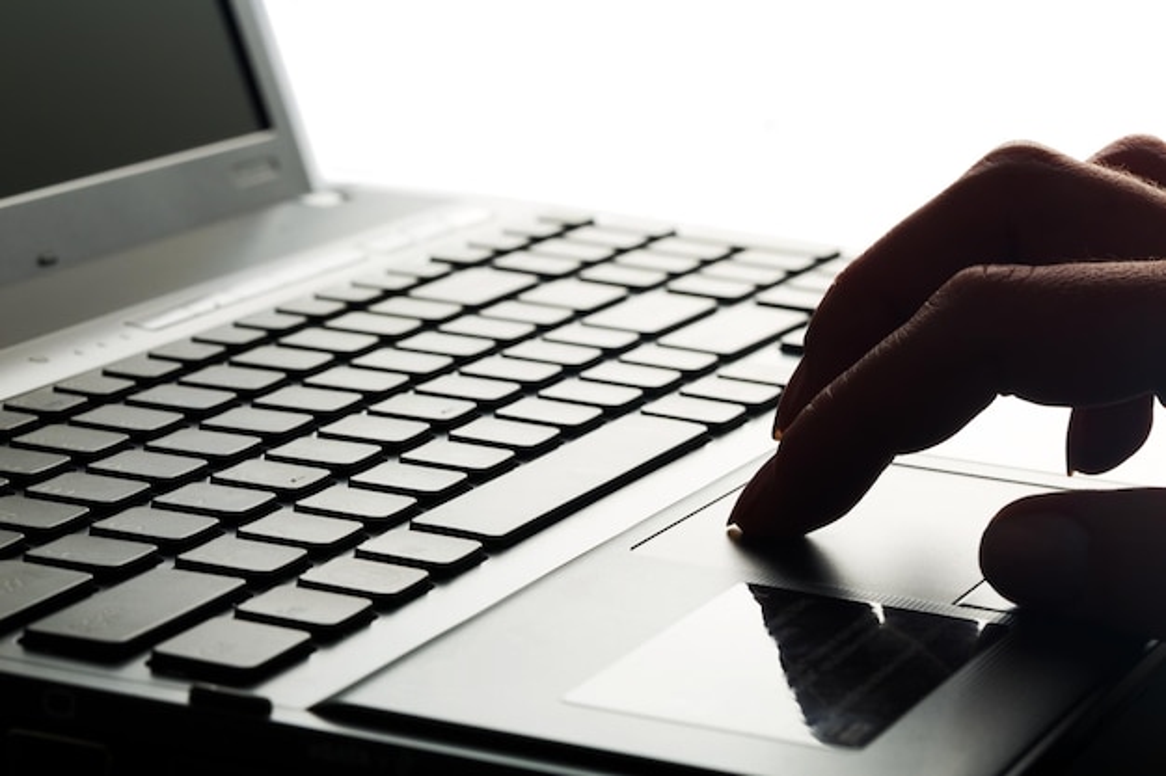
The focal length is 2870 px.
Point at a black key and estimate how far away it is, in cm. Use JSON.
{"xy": [563, 479], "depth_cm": 67.0}
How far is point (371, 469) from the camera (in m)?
0.667
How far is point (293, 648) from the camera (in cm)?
57.1
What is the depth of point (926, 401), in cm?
61.4
